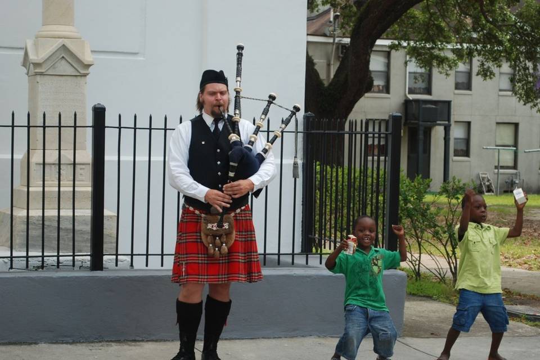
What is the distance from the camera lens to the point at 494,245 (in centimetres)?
1186

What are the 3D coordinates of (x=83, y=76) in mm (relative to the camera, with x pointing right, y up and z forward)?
(-1614, 893, 14828)

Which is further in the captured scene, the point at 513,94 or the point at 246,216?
the point at 513,94

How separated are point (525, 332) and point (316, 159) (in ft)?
7.73

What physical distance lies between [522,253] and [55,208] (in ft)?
52.5

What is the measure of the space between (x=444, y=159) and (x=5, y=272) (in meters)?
57.6

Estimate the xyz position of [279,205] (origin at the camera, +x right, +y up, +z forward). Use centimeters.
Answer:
(8, -20, 1348)

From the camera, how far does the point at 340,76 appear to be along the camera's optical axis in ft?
117

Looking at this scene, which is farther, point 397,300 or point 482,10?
point 482,10

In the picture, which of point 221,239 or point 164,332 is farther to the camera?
point 164,332

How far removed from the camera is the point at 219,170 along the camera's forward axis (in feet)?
35.1

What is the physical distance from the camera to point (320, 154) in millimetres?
14633

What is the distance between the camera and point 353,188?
14305 mm

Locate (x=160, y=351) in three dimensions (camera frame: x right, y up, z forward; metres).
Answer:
(-0.79, -1.23, 12.26)

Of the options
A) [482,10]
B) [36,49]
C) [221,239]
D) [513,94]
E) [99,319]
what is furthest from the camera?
[513,94]

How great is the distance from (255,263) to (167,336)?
76.9 inches

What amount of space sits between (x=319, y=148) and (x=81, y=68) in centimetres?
216

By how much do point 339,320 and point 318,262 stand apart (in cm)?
102

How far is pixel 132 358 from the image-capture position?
11.8m

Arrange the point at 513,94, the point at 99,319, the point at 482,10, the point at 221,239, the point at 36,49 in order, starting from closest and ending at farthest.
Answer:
the point at 221,239
the point at 99,319
the point at 36,49
the point at 482,10
the point at 513,94

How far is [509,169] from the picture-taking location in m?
72.6

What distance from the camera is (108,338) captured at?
1259 cm

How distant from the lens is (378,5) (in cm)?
3278
